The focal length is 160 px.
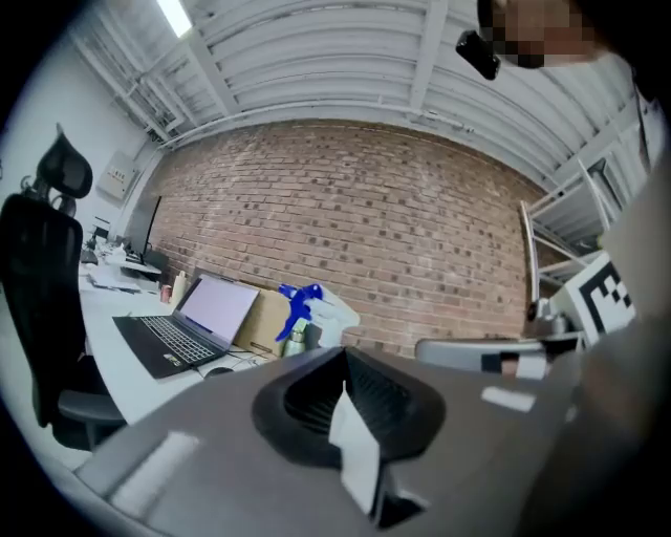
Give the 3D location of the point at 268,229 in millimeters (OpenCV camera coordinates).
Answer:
(-381, -221, 834)

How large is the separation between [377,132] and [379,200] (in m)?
0.674

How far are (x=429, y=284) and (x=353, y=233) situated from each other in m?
0.473

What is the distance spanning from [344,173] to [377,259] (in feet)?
1.894

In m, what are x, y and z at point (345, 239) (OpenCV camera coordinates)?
(0.044, -0.149, 0.804)

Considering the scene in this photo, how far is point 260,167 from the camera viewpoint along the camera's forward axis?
3.080 ft

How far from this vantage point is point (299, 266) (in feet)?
2.567

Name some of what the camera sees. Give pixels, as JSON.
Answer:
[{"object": "spray bottle", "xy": [315, 307]}]

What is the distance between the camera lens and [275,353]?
0.477m

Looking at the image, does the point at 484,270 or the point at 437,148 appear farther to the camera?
the point at 437,148

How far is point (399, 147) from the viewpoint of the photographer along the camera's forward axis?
3.066 feet

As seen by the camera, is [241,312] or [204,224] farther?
[204,224]

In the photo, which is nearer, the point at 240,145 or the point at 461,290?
the point at 461,290

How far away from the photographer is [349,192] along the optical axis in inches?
33.93

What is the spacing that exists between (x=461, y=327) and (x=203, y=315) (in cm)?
117.5

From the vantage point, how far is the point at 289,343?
1.610 ft

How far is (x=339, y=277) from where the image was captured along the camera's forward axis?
0.764m

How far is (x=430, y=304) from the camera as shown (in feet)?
2.362
